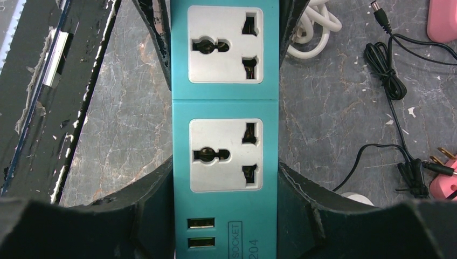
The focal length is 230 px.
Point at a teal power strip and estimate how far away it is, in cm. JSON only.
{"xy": [224, 31], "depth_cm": 10.3}
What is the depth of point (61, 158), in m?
0.265
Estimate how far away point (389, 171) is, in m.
0.234
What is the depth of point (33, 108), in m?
0.274
